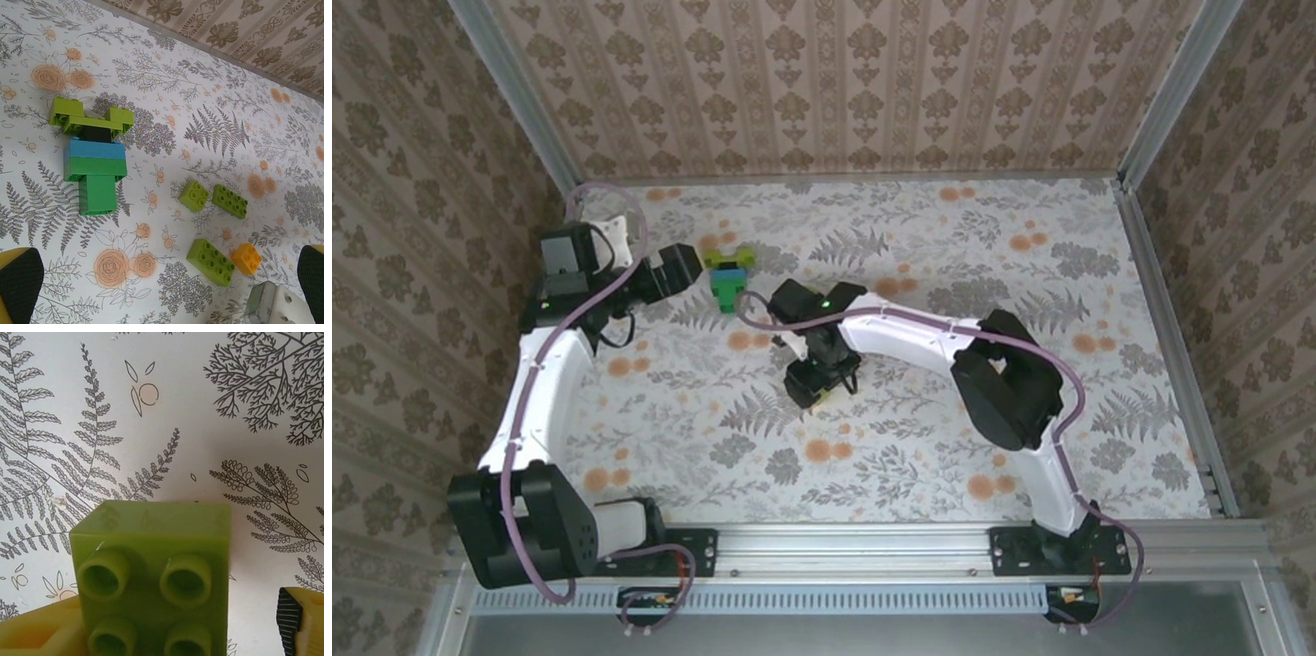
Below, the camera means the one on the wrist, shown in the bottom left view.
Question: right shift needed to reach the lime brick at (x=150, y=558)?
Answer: No

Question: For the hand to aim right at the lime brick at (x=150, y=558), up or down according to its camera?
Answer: up

